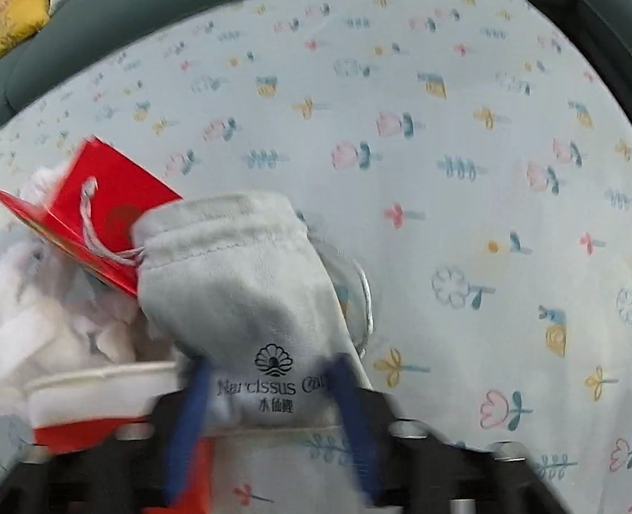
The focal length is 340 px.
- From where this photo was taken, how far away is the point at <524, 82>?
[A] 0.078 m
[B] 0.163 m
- B
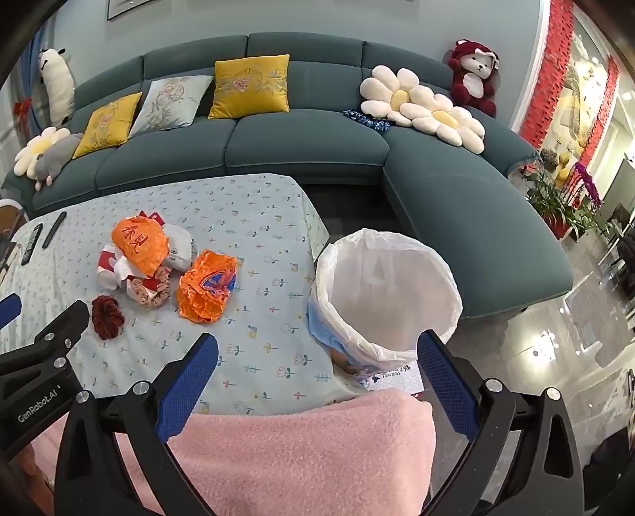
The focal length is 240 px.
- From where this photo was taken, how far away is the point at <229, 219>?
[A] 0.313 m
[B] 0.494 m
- B
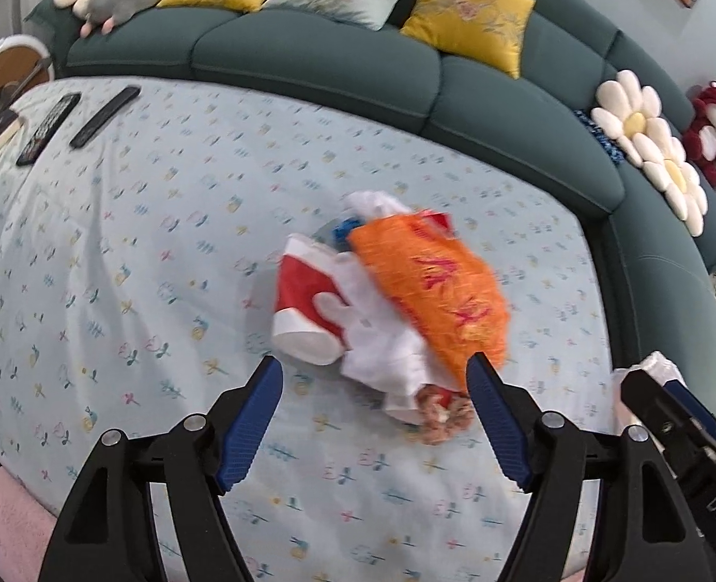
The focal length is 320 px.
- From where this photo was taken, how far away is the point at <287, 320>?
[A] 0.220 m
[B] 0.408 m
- A
